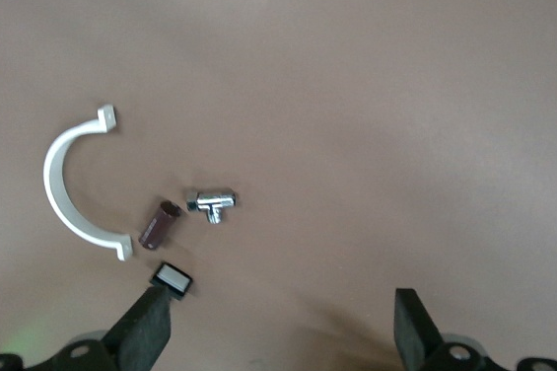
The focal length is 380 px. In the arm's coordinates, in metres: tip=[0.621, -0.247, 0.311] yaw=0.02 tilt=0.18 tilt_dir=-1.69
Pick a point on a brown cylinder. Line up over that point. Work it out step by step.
Brown cylinder: pixel (168, 212)
Spot straight below the gripper: (303, 148)
Offset right in the picture: about -0.171 m
Offset up in the picture: about -0.077 m
Picture right, in the arm's axes = (cos(yaw), sin(yaw)) = (cos(0.02), sin(0.02)) = (1.000, 0.020)
Picture up, in the arm's axes = (-sin(yaw), cos(yaw)) = (-0.020, 1.000)
Move = offset right * picture right + offset up * picture up = -0.171 * (1.000, 0.020) + (-0.077) * (-0.020, 1.000) = (-0.169, -0.080) m
New position = tip + move = (0.621, -0.247) + (-0.169, -0.080) = (0.452, -0.327) m
Distance to move = sqrt((-0.169)^2 + (-0.080)^2) = 0.187 m
Lined up to begin with (within 0.02 m)? 0.187 >= 0.02, so no
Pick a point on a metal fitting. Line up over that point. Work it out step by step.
Metal fitting: pixel (211, 202)
Spot straight below the gripper: (303, 148)
Offset right in the picture: about -0.114 m
Offset up in the picture: about -0.064 m
Picture right, in the arm's axes = (cos(yaw), sin(yaw)) = (cos(0.02), sin(0.02)) = (1.000, 0.020)
Picture up, in the arm's axes = (-sin(yaw), cos(yaw)) = (-0.020, 1.000)
Move = offset right * picture right + offset up * picture up = -0.114 * (1.000, 0.020) + (-0.064) * (-0.020, 1.000) = (-0.113, -0.066) m
New position = tip + move = (0.621, -0.247) + (-0.113, -0.066) = (0.508, -0.313) m
Distance to move = sqrt((-0.113)^2 + (-0.066)^2) = 0.131 m
Lined up to begin with (within 0.02 m)? 0.131 >= 0.02, so no
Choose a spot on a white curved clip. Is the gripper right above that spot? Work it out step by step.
White curved clip: pixel (60, 200)
Spot straight below the gripper: (303, 148)
Offset right in the picture: about -0.312 m
Offset up in the picture: about -0.063 m
Picture right, in the arm's axes = (cos(yaw), sin(yaw)) = (cos(0.02), sin(0.02)) = (1.000, 0.020)
Picture up, in the arm's axes = (-sin(yaw), cos(yaw)) = (-0.020, 1.000)
Move = offset right * picture right + offset up * picture up = -0.312 * (1.000, 0.020) + (-0.063) * (-0.020, 1.000) = (-0.311, -0.069) m
New position = tip + move = (0.621, -0.247) + (-0.311, -0.069) = (0.310, -0.316) m
Distance to move = sqrt((-0.311)^2 + (-0.069)^2) = 0.319 m
Lined up (within 0.02 m)? 0.319 >= 0.02, so no
